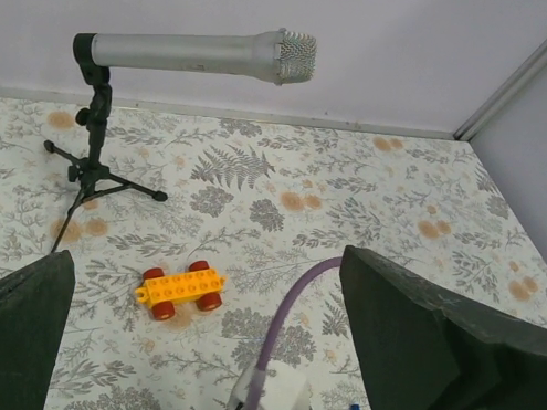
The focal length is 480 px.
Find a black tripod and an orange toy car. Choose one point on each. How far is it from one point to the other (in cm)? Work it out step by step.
Black tripod: at (90, 171), depth: about 60.7 cm
Orange toy car: at (190, 286), depth: about 59.7 cm
Gap across the image: about 19.4 cm
Depth gap = 60.7 - 59.7 = 1.0 cm
Straight-line distance = sqrt(gap across the image^2 + depth gap^2) = sqrt(19.4^2 + 1.0^2) = 19.4 cm
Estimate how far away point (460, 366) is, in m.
0.080
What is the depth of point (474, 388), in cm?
7.6
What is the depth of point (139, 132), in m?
0.774
